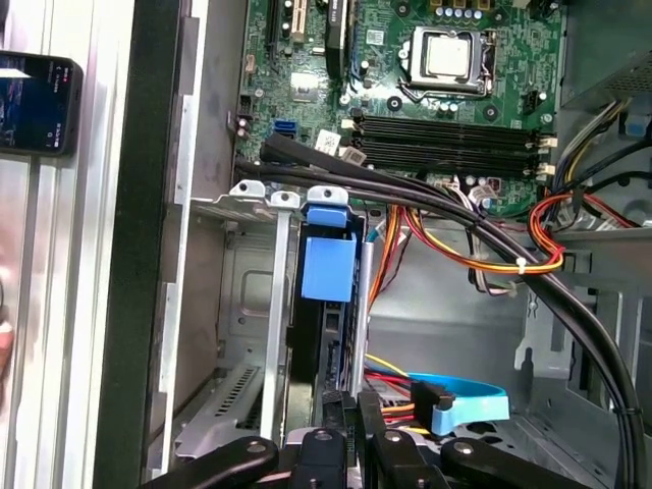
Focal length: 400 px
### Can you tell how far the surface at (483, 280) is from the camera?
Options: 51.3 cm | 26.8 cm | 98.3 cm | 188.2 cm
26.8 cm

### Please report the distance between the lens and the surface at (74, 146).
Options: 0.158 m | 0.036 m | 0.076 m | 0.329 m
0.329 m

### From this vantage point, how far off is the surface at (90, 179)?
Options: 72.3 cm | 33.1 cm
33.1 cm

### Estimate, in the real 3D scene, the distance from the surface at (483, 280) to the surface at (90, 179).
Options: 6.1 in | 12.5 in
12.5 in

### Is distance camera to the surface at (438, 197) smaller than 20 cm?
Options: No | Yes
No

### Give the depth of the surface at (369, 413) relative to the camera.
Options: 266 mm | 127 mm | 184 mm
127 mm

